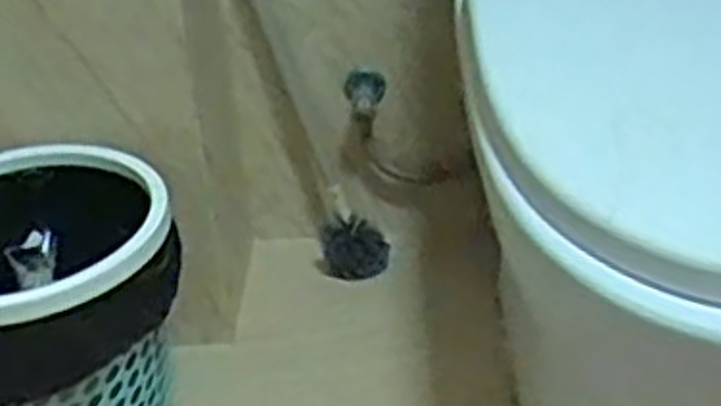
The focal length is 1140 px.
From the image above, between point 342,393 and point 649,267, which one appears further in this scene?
point 342,393

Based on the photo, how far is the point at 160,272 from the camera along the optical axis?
107.2 cm

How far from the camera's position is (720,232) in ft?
4.355

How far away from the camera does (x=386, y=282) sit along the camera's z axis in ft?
4.468

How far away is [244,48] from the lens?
1.299 m

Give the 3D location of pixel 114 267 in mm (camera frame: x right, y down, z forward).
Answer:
(-219, 57, 1019)

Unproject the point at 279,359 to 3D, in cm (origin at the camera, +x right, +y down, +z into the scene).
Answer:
(-9.1, 17.5, 127.5)

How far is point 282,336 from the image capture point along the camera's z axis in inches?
51.22

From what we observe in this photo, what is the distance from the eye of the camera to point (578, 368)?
0.806 meters

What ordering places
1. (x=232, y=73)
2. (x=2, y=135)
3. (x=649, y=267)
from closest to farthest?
1. (x=649, y=267)
2. (x=2, y=135)
3. (x=232, y=73)

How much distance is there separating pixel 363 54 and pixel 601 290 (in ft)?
2.177

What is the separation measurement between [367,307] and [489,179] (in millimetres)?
523

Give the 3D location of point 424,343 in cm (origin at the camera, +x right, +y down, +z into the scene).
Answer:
(7.3, 16.1, 129.3)

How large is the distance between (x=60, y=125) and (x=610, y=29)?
1.807 feet

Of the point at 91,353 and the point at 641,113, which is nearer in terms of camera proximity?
the point at 91,353

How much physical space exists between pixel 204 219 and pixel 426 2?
34.9cm

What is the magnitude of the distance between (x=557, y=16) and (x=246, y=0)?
367 millimetres

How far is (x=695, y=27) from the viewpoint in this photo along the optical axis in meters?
1.078

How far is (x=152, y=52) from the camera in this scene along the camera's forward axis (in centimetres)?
110.4

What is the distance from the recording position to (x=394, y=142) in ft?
4.443

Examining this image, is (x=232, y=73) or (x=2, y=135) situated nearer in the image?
(x=2, y=135)

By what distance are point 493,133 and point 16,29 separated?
0.511 m

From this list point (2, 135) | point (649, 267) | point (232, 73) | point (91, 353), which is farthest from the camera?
point (232, 73)
